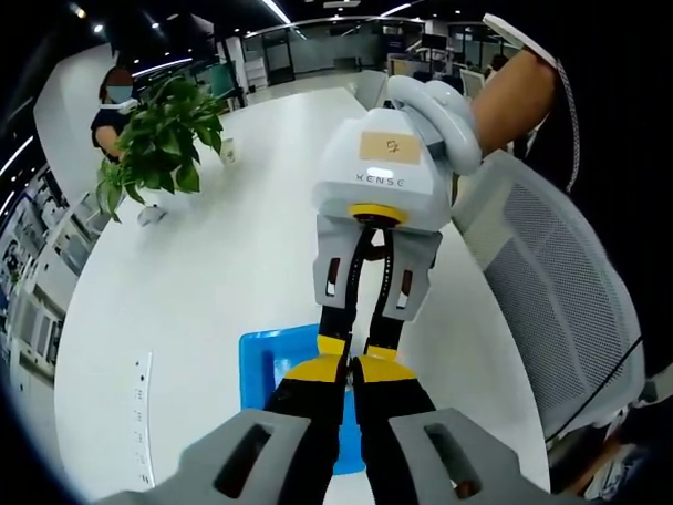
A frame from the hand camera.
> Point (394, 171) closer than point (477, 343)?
yep
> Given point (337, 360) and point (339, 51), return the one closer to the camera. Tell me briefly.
Point (337, 360) is closest.
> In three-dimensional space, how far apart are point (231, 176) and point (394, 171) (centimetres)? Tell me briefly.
It comes to 64.7 centimetres.
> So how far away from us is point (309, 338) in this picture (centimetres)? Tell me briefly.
I'd estimate 25.8 centimetres.
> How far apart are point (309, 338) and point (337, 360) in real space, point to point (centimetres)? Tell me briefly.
About 15.9 centimetres apart.
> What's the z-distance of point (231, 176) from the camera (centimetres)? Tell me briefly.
That's 61.0 centimetres.
